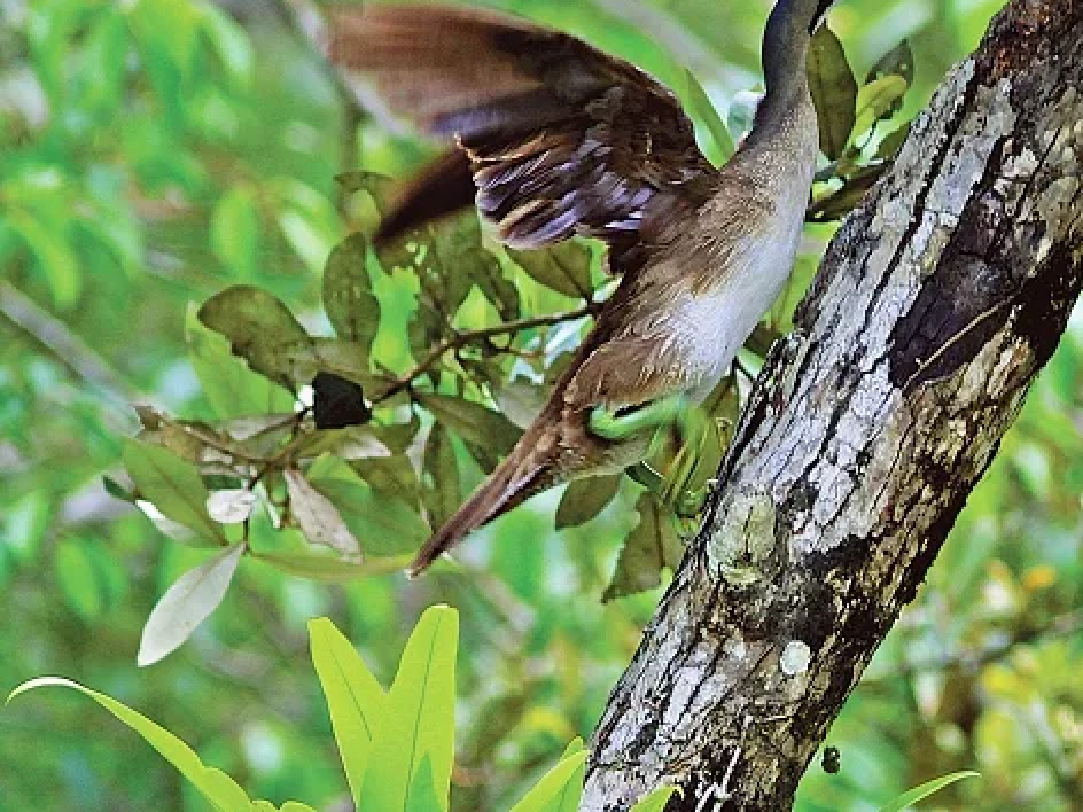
(1) I need to know: is the sunlit leaf at [347, 698] over 1 metre from the camera? (yes/no)
Solution: Yes.
(2) How distant is the finfoot bird at [611, 193] from the sunlit leaf at [347, 698]? Answer in meters. Leave out the unit.
Solution: 0.39
(3) Let me know the depth of the finfoot bird. Answer in meters. Leave out the unit.
Solution: 1.83
(4) How far into the scene is the spot at [597, 377], counting from the camera? Answer in meters. Leave out the unit.
Solution: 1.79
(5) Tell me how far it is between the spot at [597, 377] and the spot at [879, 278]. Answer in meters. Leave out the unit.
Solution: 0.23
